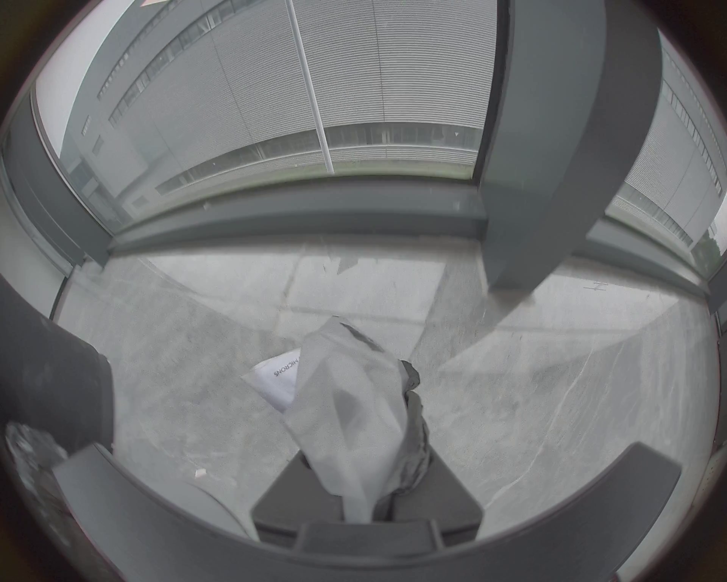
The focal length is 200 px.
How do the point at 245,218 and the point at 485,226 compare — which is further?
the point at 245,218

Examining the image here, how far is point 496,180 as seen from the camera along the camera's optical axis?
18.4 centimetres

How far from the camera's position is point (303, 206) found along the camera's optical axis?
0.26 m

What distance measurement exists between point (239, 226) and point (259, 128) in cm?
16.2

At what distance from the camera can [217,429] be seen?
0.17 metres

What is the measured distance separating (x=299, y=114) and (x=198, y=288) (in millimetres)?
313

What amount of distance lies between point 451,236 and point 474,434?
0.764 feet

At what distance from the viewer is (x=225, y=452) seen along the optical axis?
0.16m

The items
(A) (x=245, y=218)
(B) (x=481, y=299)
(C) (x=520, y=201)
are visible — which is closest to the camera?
(C) (x=520, y=201)

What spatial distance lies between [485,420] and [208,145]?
0.55m

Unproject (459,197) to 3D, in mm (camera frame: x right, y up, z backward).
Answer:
(124, 123, -225)

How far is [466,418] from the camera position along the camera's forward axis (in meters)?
0.15

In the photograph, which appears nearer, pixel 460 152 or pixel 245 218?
pixel 460 152

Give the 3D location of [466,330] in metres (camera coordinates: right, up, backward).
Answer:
(0.110, -0.040, -0.194)

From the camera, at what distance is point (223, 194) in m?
0.33

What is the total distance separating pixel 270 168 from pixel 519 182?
35.1cm

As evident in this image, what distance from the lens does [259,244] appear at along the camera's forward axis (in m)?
0.30

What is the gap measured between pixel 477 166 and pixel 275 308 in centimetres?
33.2

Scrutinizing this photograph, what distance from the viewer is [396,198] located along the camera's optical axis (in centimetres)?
23.8

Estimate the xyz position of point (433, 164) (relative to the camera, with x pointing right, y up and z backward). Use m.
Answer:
(0.098, 0.180, -0.239)

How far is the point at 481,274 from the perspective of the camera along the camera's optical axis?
22.1cm

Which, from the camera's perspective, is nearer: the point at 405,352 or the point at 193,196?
the point at 405,352

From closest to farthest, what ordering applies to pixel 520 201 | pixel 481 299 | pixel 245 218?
pixel 520 201 → pixel 481 299 → pixel 245 218
